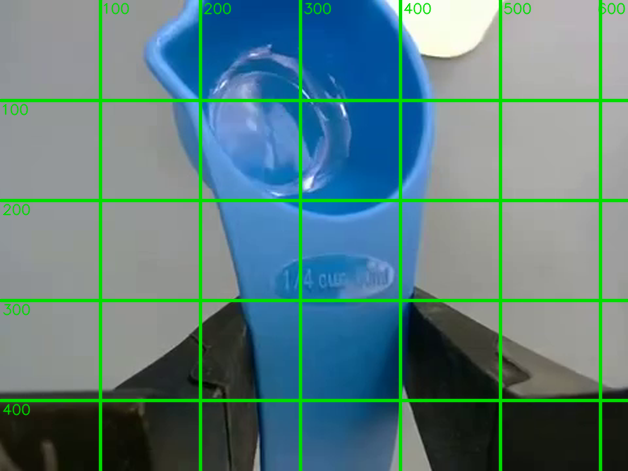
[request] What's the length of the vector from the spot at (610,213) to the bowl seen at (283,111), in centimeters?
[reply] 21.5
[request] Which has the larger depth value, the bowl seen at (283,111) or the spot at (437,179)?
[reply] spot at (437,179)
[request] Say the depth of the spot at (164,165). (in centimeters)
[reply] 27.9
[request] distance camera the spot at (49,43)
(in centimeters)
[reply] 31.1
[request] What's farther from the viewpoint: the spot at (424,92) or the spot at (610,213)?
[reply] spot at (610,213)
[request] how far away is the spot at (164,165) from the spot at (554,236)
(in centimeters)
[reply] 23.9
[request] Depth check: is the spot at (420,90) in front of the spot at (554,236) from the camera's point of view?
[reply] yes
